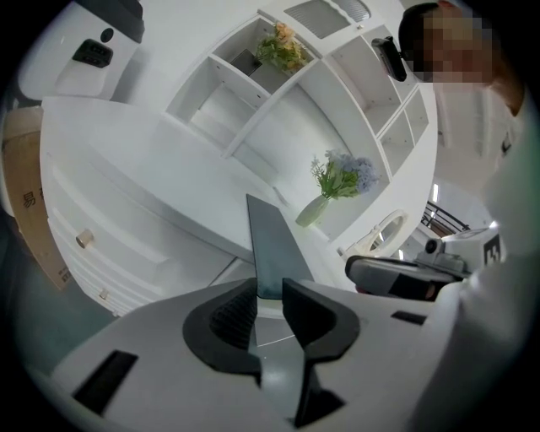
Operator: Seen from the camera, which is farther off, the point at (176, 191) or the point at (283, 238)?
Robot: the point at (283, 238)
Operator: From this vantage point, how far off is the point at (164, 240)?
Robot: 107mm
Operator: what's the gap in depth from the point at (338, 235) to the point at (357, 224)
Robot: 343mm
